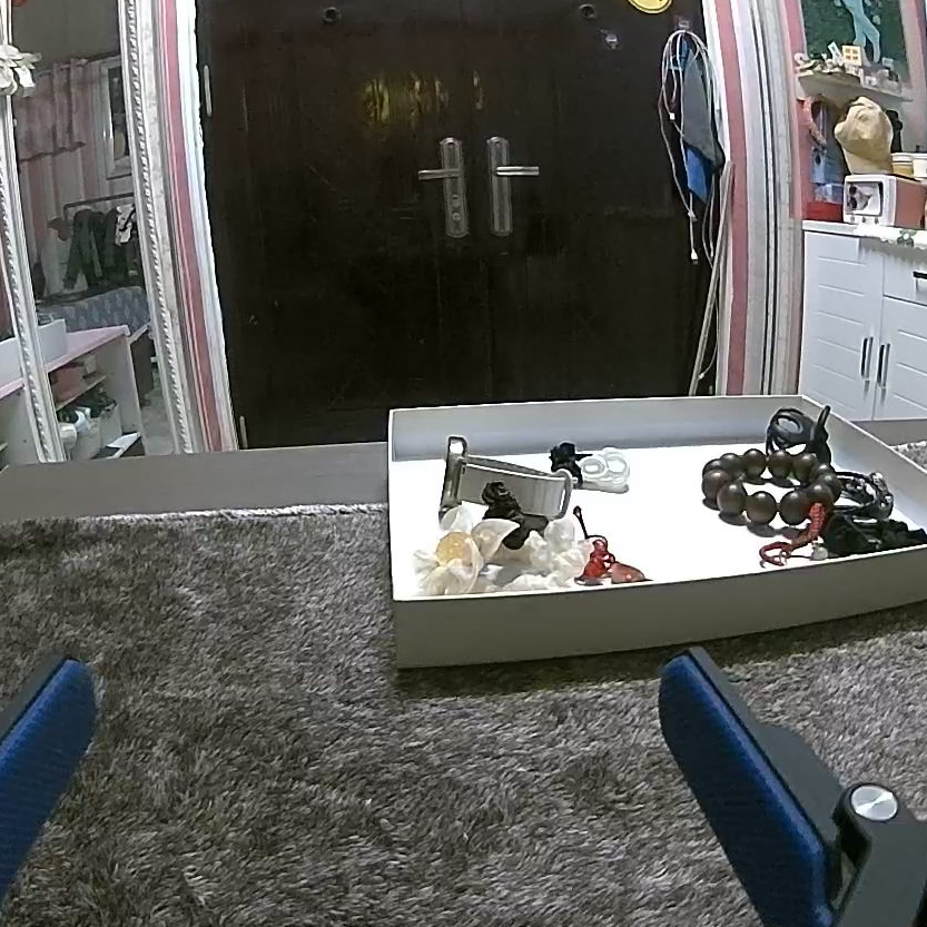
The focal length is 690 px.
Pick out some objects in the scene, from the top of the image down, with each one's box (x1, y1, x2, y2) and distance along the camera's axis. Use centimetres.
- black hair tie: [765, 405, 832, 466], 45.8 cm
- black hair tie: [482, 482, 546, 550], 31.9 cm

